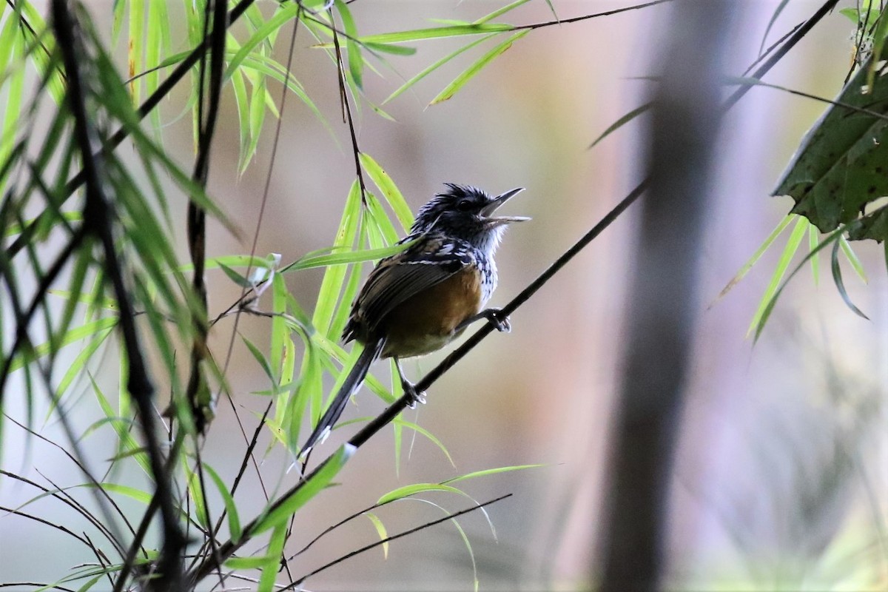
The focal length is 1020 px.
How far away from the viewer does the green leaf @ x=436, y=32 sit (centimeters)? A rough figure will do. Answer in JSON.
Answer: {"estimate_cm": 36}
